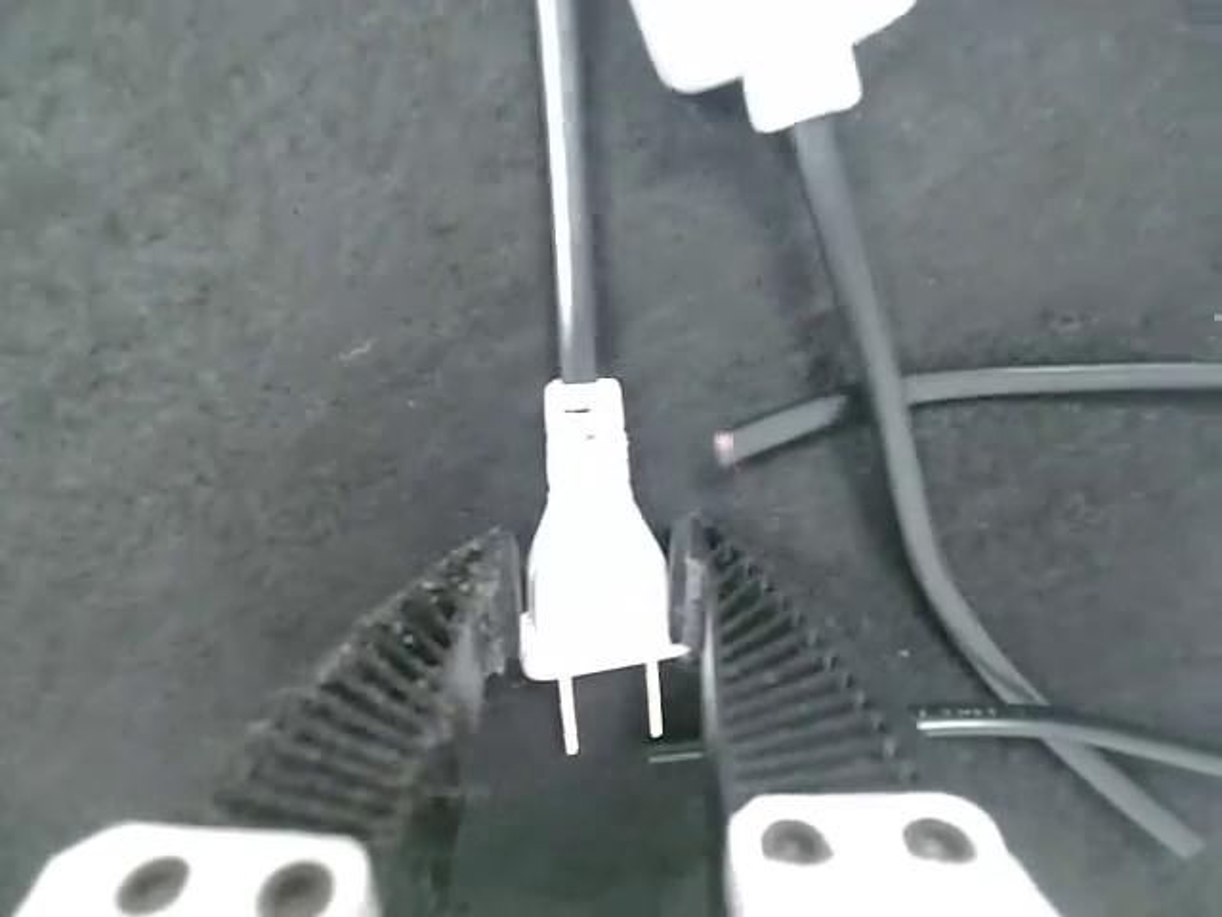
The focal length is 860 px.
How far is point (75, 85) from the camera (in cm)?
10.8
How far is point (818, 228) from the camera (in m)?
0.111
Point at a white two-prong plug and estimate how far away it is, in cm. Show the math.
Pixel: (596, 616)
Endpoints: (528, 575), (659, 547)
Apparent span = √((659 - 528)² + (575 - 547)²) = 134 px
True span ≈ 1.7 cm
Depth = focal length × true span / apparent span = 860 × 1.7 / 134 = 10.9 cm
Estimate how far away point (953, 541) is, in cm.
12.7
